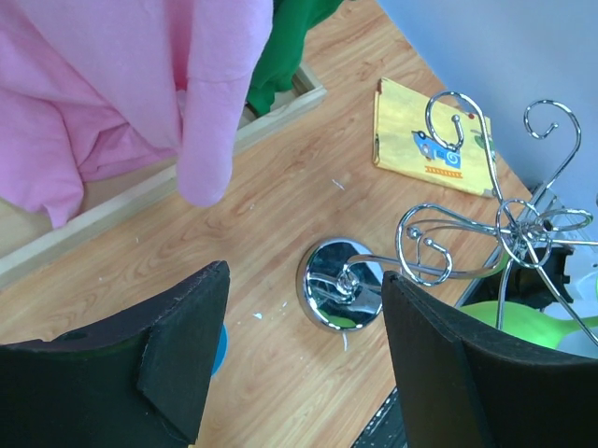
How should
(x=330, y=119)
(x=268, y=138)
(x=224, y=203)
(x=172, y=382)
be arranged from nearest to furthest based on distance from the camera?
(x=172, y=382), (x=224, y=203), (x=268, y=138), (x=330, y=119)

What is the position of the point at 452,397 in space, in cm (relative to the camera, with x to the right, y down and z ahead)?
(3.1, 3.6, 7.6)

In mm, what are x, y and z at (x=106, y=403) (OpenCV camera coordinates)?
(-34, 31, 63)

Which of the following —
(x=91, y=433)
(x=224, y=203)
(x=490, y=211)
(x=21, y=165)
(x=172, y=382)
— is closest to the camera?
(x=91, y=433)

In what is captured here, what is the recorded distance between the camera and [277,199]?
567 millimetres

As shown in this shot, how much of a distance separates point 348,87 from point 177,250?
43.1cm

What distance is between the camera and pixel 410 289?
117mm

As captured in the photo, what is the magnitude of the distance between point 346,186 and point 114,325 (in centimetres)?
55.8

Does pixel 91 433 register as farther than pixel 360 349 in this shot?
No

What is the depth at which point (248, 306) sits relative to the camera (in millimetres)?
509

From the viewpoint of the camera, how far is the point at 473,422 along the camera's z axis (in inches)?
2.66

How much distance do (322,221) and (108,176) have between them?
31.3 centimetres

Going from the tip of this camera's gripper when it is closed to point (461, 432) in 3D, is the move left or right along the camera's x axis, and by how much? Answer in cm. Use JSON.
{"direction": "right", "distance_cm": 3.3}

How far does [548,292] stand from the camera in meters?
0.549

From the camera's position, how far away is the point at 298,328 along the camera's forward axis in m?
0.527

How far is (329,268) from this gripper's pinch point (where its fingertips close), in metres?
0.400

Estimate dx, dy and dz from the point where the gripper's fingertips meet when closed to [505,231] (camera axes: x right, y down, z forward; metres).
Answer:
(0.156, -0.015, 0.132)

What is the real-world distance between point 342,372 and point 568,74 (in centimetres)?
67.1

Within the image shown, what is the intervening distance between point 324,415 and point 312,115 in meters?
0.476

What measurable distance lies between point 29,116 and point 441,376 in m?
0.539

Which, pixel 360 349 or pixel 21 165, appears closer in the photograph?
pixel 21 165

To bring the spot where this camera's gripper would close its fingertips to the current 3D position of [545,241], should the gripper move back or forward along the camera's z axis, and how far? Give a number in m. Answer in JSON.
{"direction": "forward", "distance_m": 0.141}

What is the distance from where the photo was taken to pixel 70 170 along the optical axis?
439mm

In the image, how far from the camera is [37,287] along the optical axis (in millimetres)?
424

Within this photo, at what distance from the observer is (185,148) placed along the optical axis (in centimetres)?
32.0

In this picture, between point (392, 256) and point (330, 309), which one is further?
point (392, 256)

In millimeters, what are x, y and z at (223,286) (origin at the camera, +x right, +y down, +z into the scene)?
(-32, 23, 146)
